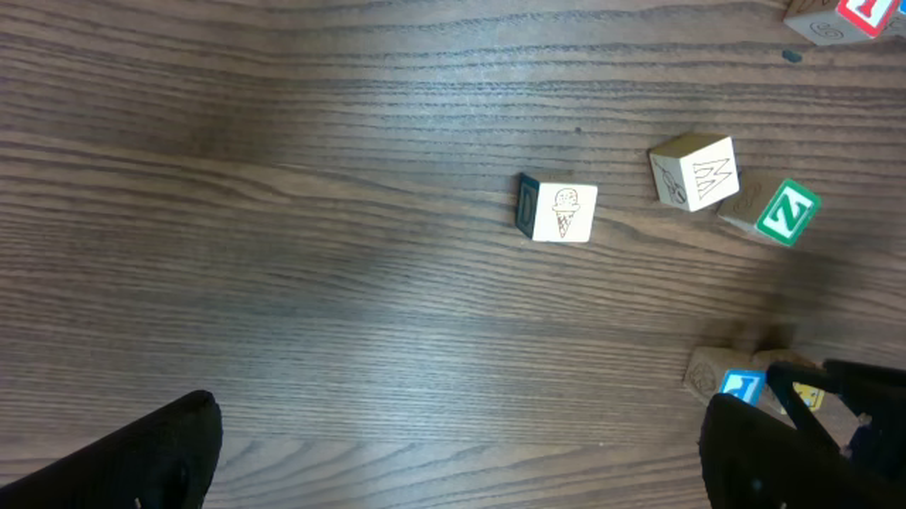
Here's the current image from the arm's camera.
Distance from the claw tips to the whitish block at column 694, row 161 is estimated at 19.7 centimetres.
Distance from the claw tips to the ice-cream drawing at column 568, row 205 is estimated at 15.2 centimetres.
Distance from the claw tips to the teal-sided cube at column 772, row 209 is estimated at 23.6 centimetres.
